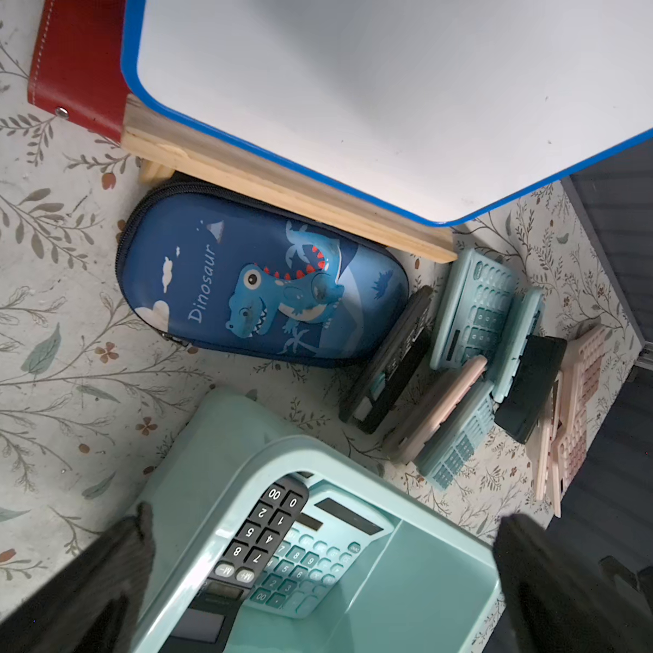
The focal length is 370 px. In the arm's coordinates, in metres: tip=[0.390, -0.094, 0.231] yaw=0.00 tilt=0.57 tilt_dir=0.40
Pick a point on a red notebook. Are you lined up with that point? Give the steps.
Red notebook: at (74, 62)
Where the gripper would land: (179, 341)
Error right in the picture ≈ -0.039 m
Error up in the picture ≈ 0.153 m
Picture right, in the arm's axes = (cos(yaw), sin(yaw)) = (cos(0.00), sin(0.00)) = (1.000, 0.000)
Picture up, in the arm's axes = (-sin(yaw), cos(yaw)) = (0.000, 1.000)
Move = error right · picture right + error up · picture up = -0.039 · (1.000, 0.000) + 0.153 · (0.000, 1.000) = (-0.039, 0.153) m
Goal = tip + move = (0.390, -0.094) + (-0.039, 0.153) = (0.351, 0.059) m
Distance to move = √((-0.039)² + 0.153²) = 0.158 m
Lined up (within 0.02 m)? 0.158 ≥ 0.02, so no
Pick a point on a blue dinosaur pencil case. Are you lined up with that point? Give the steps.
Blue dinosaur pencil case: at (260, 287)
Where the gripper would land: (179, 341)
Error right in the picture ≈ 0.056 m
Error up in the picture ≈ 0.032 m
Picture right, in the arm's axes = (cos(yaw), sin(yaw)) = (cos(0.00), sin(0.00)) = (1.000, 0.000)
Picture up, in the arm's axes = (-sin(yaw), cos(yaw)) = (0.000, 1.000)
Move = error right · picture right + error up · picture up = 0.056 · (1.000, 0.000) + 0.032 · (0.000, 1.000) = (0.056, 0.032) m
Goal = tip + move = (0.390, -0.094) + (0.056, 0.032) = (0.446, -0.062) m
Distance to move = √(0.056² + 0.032²) = 0.064 m
Lined up (within 0.02 m)? 0.064 ≥ 0.02, so no
